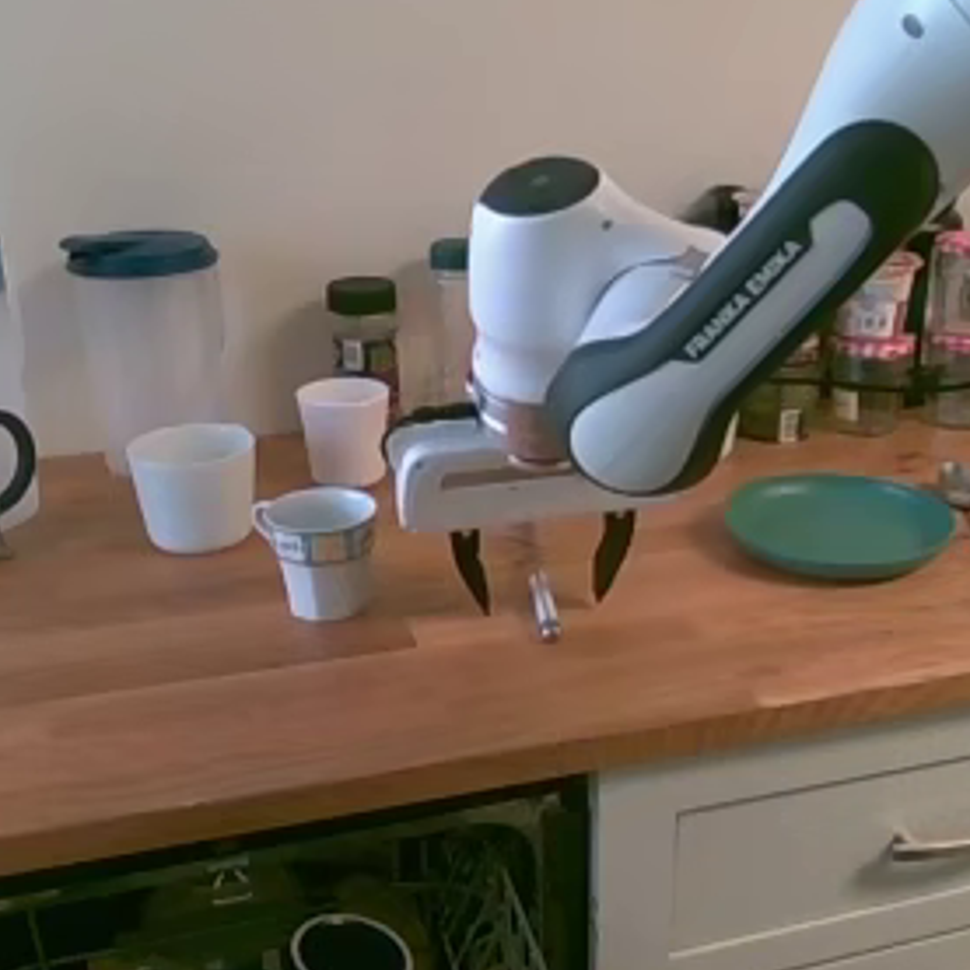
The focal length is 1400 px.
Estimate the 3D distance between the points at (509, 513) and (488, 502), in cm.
1.8
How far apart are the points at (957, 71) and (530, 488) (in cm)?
41.0
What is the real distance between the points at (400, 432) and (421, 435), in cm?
1.4
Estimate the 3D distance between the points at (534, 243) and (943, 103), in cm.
24.2
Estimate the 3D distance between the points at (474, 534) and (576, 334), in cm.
19.8
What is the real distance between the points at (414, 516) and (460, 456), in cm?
5.9
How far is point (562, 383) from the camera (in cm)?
74.9
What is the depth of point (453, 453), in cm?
90.6
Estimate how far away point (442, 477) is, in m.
0.923
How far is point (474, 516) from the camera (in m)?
0.948
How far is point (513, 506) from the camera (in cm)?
94.7
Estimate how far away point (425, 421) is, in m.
0.901
